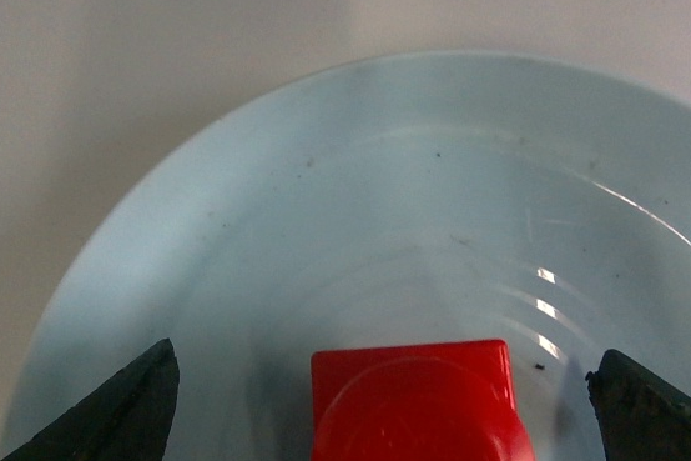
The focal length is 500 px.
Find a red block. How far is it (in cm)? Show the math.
Pixel: (420, 441)
Edge pixels: (313, 437), (528, 437)
Size in pixels = 528 - 313 = 215 px
Real size ≈ 3.0 cm
Depth = focal length · real size / size in pixels = 500 · 3.0 / 215 = 7.0 cm
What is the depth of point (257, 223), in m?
0.12
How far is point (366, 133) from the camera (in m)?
0.12
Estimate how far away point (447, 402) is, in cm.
6.9
